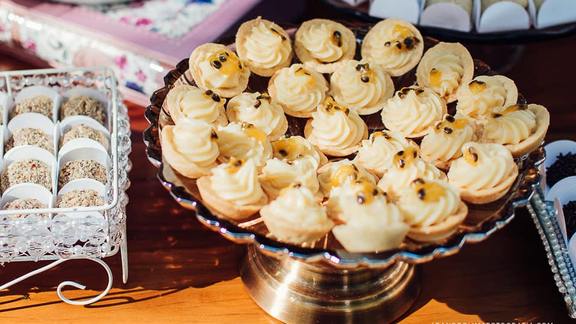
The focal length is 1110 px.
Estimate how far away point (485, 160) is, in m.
0.70
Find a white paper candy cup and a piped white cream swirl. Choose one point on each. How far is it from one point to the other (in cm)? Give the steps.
White paper candy cup: pixel (31, 154), depth ≈ 78.3 cm
Piped white cream swirl: pixel (481, 166), depth ≈ 70.0 cm
Offset across the image ≈ 29.8 cm
Depth offset = 78.3 − 70.0 = 8.3 cm
Total distance = √(offset across the image² + depth offset²) = √(29.8² + 8.3²) = 30.9 cm
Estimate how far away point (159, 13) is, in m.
0.98
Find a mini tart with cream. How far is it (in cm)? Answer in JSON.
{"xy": [367, 218], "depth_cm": 66.4}
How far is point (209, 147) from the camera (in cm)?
70.7
